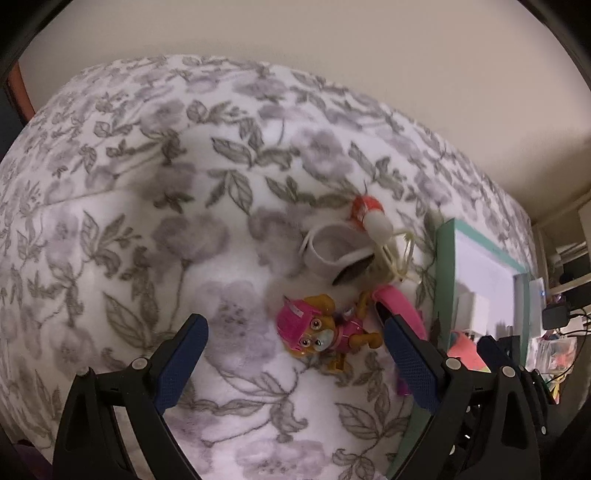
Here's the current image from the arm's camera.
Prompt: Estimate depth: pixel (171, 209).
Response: 176 mm

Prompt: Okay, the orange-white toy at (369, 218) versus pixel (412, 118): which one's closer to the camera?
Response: the orange-white toy at (369, 218)

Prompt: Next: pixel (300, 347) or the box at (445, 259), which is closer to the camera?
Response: pixel (300, 347)

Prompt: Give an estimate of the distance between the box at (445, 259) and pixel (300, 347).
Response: 174 mm

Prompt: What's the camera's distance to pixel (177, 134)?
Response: 203 mm

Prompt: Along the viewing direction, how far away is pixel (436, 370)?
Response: 64 mm

